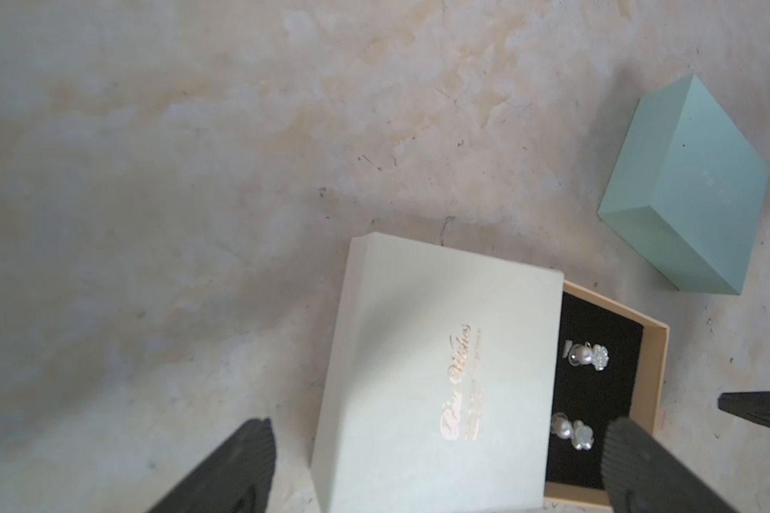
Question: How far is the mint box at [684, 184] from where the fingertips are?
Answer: approximately 8 in

